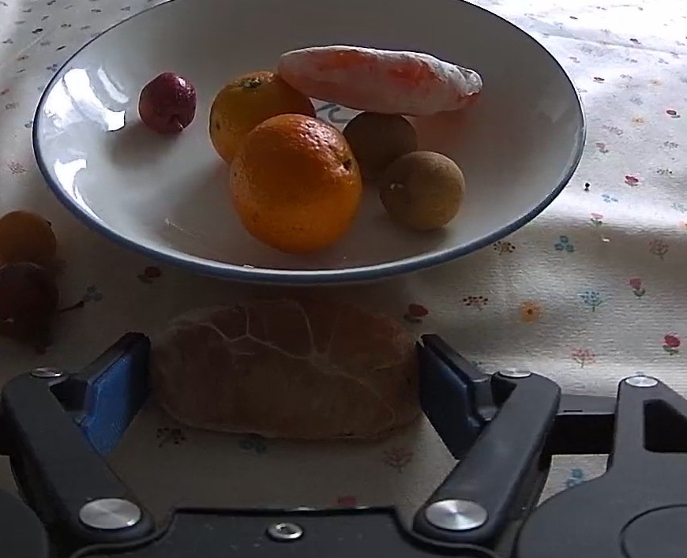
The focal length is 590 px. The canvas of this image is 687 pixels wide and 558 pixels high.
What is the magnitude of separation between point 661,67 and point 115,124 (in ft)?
0.98

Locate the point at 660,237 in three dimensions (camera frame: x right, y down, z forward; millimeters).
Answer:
(119, -12, 197)

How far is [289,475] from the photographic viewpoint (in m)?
0.14

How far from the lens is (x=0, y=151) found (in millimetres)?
226

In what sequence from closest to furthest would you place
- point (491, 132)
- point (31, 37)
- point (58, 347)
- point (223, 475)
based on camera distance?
point (223, 475) → point (58, 347) → point (491, 132) → point (31, 37)

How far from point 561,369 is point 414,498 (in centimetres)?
6.0

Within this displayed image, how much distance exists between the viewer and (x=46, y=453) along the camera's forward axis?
68mm

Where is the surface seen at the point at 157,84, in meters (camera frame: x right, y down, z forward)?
(-0.075, -0.078, 0.219)

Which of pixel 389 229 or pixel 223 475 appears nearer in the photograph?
pixel 223 475

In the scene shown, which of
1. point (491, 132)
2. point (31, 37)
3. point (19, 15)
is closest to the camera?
point (491, 132)

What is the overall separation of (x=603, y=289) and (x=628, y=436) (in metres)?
0.12

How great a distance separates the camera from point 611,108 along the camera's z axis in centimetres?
26.3

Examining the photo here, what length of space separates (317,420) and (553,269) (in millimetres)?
98

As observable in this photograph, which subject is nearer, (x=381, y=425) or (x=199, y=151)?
(x=381, y=425)

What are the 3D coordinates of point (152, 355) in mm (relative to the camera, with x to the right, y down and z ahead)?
(-49, 21, 146)

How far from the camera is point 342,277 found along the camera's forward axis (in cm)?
14.1

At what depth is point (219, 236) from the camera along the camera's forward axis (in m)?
0.19

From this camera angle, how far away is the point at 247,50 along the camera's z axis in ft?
0.86

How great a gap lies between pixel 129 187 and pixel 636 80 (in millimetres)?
266

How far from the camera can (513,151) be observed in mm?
206

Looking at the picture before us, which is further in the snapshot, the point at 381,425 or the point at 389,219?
the point at 389,219

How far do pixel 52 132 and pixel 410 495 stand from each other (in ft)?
0.54

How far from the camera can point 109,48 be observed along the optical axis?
23.0 cm
